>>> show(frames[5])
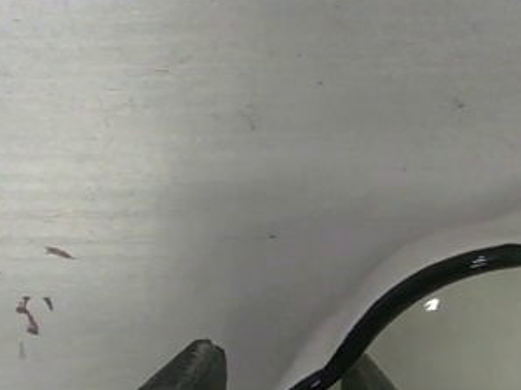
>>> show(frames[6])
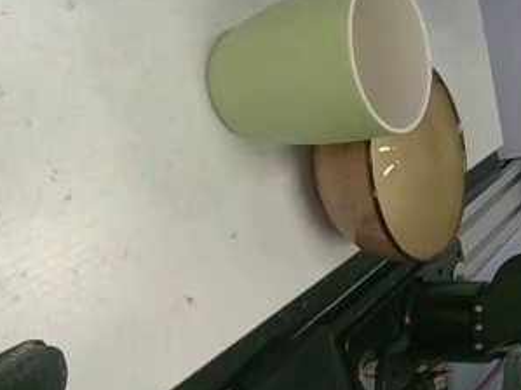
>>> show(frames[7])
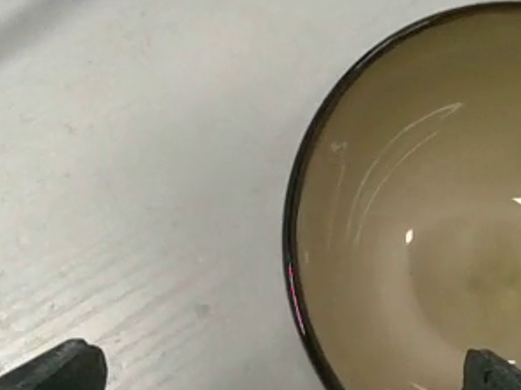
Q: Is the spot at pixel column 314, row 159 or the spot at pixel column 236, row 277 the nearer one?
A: spot at pixel column 314, row 159
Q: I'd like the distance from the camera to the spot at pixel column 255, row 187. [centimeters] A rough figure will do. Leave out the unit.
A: 25
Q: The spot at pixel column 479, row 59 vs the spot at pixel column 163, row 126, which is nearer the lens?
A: spot at pixel column 479, row 59
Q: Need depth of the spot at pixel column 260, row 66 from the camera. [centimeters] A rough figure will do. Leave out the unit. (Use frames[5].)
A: 15
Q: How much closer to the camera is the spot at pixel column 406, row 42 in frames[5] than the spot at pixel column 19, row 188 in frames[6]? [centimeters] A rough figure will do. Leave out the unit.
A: 19
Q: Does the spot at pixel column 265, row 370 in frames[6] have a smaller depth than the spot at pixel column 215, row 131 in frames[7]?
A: Nope.
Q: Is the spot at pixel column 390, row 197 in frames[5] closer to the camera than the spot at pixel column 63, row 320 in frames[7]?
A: Yep.
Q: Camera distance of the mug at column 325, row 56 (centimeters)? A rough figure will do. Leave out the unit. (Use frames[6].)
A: 37
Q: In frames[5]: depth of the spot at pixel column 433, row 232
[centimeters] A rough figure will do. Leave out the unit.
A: 15
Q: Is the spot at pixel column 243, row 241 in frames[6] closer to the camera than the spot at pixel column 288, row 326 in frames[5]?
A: Nope.
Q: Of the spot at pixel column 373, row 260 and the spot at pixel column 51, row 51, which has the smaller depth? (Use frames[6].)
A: spot at pixel column 51, row 51
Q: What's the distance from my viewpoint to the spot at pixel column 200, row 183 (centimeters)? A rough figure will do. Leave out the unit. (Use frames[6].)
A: 42
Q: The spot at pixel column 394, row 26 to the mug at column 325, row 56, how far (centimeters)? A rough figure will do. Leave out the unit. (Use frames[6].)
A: 7
